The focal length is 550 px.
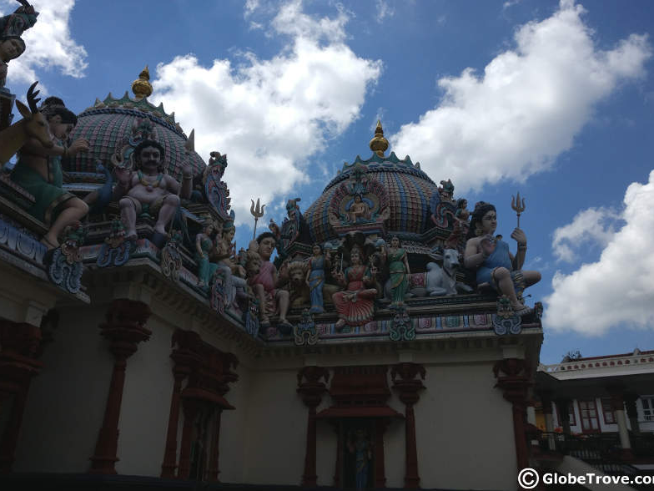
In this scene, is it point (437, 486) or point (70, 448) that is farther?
point (437, 486)

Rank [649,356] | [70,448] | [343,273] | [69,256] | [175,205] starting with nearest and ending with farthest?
[69,256]
[70,448]
[175,205]
[343,273]
[649,356]

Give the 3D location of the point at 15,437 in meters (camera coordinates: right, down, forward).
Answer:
(-6.83, 4.21, 12.00)

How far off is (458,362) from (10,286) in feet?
41.8

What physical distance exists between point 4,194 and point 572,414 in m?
46.3

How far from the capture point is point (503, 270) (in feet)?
57.6

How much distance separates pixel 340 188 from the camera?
23.6m

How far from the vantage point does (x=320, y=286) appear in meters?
19.7

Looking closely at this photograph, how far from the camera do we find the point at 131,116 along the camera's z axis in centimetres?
2311

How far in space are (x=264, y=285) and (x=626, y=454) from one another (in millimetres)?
23440

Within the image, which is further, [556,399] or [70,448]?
[556,399]

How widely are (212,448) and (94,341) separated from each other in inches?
202

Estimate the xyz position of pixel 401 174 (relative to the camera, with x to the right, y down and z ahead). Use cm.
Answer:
(375, -358, 2769)

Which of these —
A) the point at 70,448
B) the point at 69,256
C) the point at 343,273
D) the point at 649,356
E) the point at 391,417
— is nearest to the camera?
the point at 69,256

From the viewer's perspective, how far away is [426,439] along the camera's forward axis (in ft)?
54.5

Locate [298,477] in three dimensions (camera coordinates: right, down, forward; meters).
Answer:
(-0.90, 7.26, 17.26)

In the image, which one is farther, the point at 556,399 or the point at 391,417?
the point at 556,399

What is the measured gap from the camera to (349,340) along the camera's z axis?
17898mm

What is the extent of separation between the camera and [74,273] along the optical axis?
9.74 m

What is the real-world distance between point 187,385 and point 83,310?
344 cm

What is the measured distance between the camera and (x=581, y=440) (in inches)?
1205

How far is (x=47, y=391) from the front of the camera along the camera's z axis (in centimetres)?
1264

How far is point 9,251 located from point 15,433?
555 centimetres
